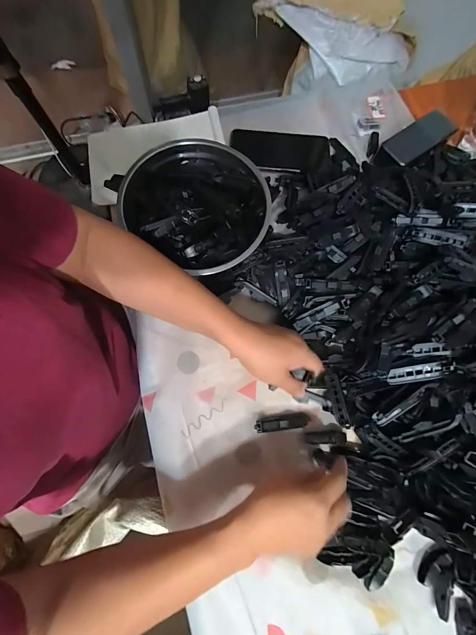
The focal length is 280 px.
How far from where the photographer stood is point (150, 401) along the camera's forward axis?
376 mm

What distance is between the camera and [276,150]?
0.512m

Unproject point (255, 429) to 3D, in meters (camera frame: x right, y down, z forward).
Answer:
(0.023, 0.147, 0.366)

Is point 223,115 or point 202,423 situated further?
point 223,115

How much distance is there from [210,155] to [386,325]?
342 millimetres

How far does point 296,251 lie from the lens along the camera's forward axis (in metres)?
0.413

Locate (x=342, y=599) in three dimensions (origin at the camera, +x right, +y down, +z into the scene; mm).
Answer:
(120, 326, 319)

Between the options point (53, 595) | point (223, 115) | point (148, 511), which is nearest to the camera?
point (53, 595)

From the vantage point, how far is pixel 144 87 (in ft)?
3.310

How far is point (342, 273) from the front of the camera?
0.399 m

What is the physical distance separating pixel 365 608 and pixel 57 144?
1.232 meters

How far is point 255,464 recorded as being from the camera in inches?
14.03

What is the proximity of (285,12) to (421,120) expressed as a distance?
29.28 inches

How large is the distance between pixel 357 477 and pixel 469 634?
0.202m

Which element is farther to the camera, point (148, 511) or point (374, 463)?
point (148, 511)

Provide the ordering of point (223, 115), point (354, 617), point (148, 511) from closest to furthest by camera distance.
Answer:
point (354, 617) < point (148, 511) < point (223, 115)

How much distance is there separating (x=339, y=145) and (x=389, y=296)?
29.3cm

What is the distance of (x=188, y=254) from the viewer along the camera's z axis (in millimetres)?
397

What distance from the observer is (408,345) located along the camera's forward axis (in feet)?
1.121

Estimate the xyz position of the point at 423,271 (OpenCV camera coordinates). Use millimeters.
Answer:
(241, -58, 373)

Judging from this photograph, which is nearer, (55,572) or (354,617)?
(55,572)

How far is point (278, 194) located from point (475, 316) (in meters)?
0.320

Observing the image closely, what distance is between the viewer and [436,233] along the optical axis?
38.2 centimetres
